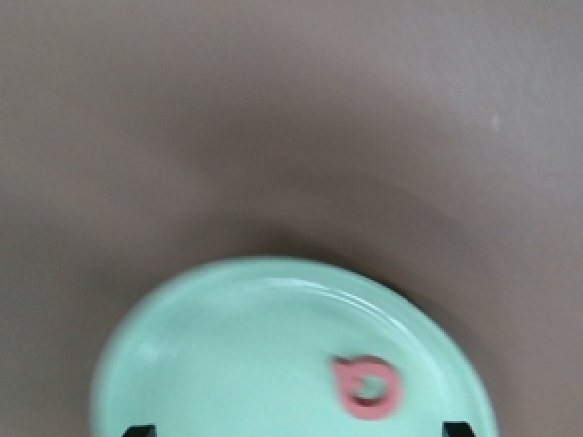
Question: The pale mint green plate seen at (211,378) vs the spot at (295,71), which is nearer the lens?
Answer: the spot at (295,71)

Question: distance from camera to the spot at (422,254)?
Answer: 24 cm

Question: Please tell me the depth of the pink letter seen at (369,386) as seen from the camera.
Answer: 25 cm

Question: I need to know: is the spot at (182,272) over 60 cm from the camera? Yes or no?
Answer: no

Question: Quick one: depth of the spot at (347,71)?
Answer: 23 cm

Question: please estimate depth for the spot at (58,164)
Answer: 27 cm

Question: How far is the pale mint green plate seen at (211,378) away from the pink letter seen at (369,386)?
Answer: 8 cm

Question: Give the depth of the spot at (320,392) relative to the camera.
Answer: 26 cm

